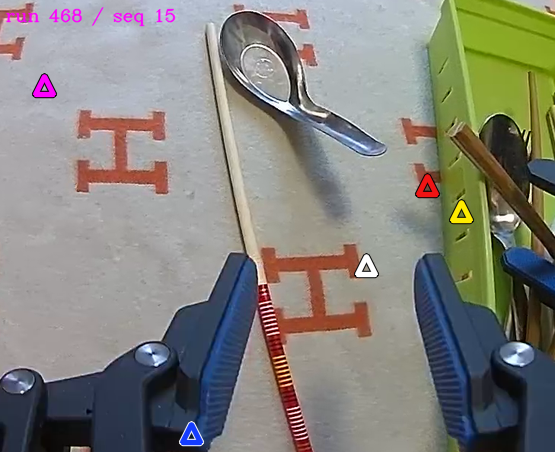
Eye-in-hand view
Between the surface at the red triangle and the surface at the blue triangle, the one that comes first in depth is the surface at the blue triangle.
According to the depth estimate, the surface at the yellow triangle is 0.211 m from the camera.
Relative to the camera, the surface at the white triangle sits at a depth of 0.221 m.
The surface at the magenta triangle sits 0.225 m from the camera.
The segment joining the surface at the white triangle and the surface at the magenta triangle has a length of 0.193 m.
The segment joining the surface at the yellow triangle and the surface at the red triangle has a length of 0.034 m.
